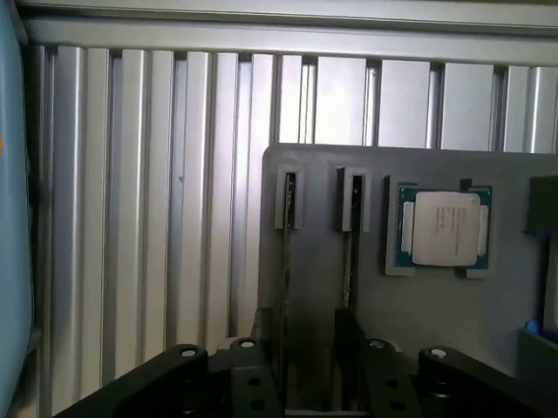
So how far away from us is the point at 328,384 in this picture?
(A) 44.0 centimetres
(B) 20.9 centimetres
B
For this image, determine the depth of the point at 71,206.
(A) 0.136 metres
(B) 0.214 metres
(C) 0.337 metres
B
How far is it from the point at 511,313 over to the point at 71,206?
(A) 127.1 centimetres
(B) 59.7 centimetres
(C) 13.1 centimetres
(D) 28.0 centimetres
D
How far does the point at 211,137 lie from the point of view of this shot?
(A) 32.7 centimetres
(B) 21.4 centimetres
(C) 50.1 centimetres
B
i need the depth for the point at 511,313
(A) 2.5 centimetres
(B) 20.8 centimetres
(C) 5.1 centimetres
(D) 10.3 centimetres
B
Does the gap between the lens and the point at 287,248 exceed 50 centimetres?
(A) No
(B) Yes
A
